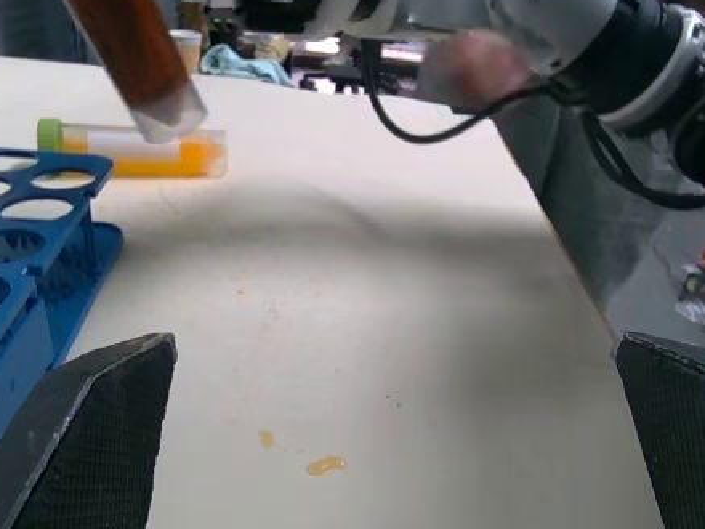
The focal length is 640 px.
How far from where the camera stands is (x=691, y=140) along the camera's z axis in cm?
31.9

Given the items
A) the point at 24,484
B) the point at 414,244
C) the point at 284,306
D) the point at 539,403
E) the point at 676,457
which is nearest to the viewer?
the point at 24,484

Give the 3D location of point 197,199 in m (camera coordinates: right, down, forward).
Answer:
(-0.097, -0.041, 0.397)

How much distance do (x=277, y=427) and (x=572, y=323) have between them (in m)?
0.165

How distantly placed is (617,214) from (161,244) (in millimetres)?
700

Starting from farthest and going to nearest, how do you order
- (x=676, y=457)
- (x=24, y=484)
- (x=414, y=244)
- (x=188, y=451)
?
(x=414, y=244) > (x=188, y=451) > (x=676, y=457) > (x=24, y=484)

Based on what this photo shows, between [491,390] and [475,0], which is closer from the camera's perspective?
[491,390]

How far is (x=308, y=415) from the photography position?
235mm

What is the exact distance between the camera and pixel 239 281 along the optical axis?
0.316 m

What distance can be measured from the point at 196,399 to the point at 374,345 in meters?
0.083

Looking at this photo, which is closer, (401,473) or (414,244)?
(401,473)

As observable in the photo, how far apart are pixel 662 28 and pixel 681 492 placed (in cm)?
28.3

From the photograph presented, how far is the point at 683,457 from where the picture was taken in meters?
0.081

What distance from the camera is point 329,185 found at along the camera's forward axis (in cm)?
44.3

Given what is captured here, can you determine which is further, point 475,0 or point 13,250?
point 475,0

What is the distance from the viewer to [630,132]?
0.335m

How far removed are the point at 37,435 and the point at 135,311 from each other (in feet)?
0.747

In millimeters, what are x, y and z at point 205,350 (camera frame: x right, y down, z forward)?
(-62, 36, 263)

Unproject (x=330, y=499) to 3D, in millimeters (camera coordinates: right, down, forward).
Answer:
(-7, 76, 200)

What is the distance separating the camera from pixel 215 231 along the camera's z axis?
0.362 meters

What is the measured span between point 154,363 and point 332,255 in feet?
0.860

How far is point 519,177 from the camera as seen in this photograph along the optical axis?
0.505 metres

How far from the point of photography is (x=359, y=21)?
0.306m
